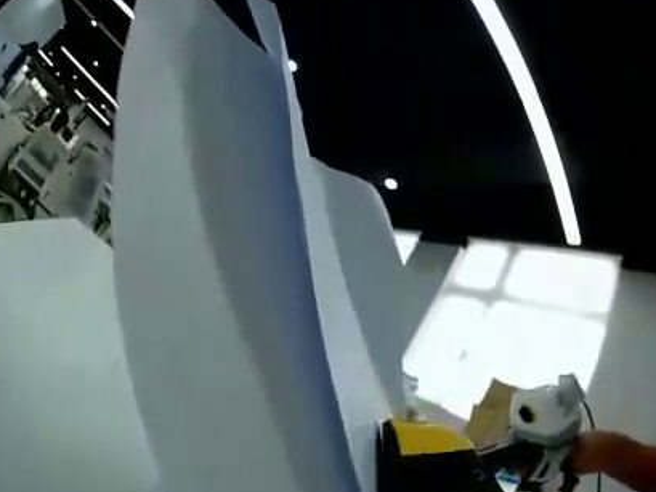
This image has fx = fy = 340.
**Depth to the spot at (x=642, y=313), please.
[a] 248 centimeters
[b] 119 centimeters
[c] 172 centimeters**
[c] 172 centimeters

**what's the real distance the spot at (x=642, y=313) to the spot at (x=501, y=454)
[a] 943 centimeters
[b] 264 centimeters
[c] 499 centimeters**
[b] 264 centimeters

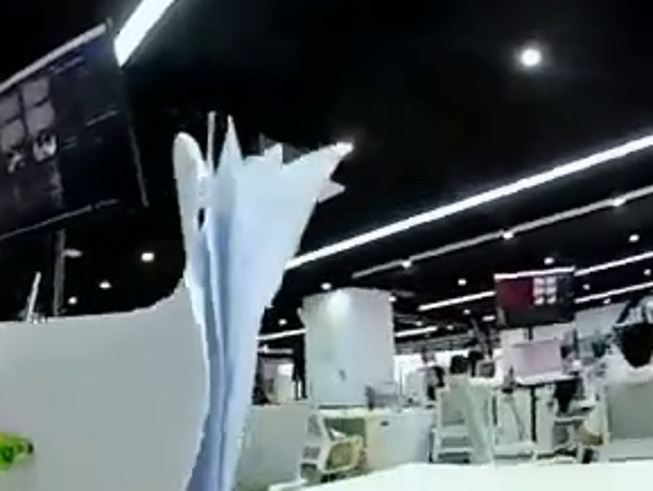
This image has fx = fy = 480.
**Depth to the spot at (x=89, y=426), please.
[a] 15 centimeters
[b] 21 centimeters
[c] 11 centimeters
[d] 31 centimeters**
[b] 21 centimeters

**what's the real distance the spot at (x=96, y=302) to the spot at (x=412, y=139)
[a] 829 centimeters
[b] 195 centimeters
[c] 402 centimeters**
[c] 402 centimeters

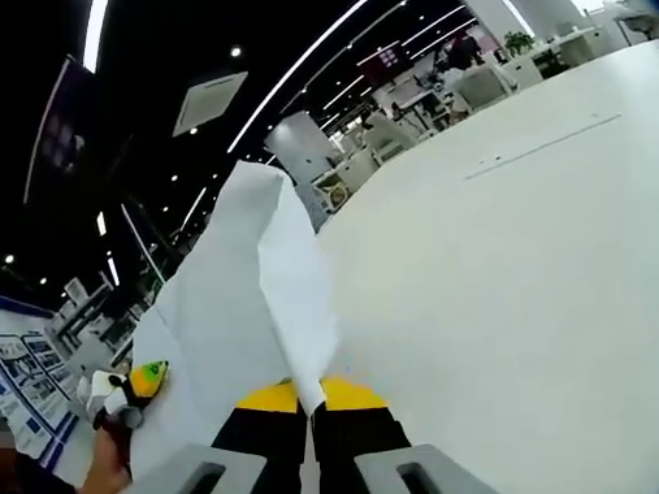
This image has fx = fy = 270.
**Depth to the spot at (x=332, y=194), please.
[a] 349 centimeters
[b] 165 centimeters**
[a] 349 centimeters

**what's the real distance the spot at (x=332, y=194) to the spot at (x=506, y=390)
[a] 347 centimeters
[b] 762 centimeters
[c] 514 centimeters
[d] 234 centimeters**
[a] 347 centimeters

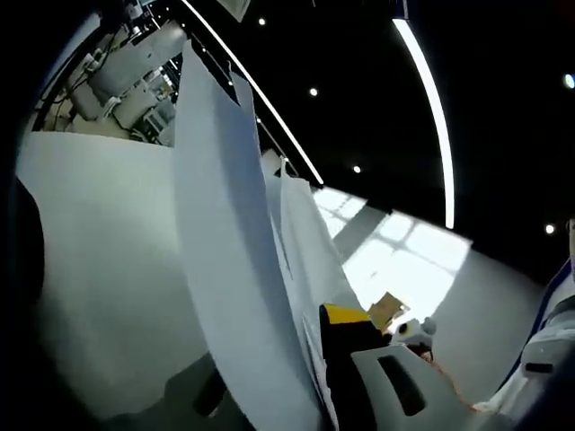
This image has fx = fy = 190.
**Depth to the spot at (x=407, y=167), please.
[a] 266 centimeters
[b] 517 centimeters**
[a] 266 centimeters

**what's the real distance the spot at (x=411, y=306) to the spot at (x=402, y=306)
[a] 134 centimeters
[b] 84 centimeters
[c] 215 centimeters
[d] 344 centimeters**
[b] 84 centimeters

